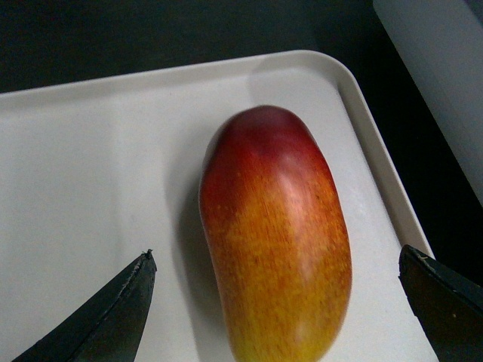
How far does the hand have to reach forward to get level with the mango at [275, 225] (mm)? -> It's 12 millimeters.
